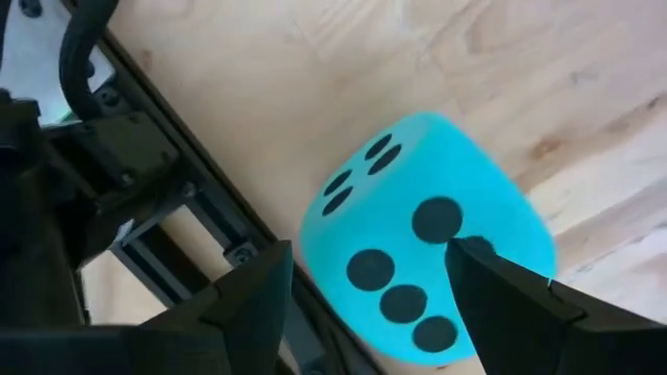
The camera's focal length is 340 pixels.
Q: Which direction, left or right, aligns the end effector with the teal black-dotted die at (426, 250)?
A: Right
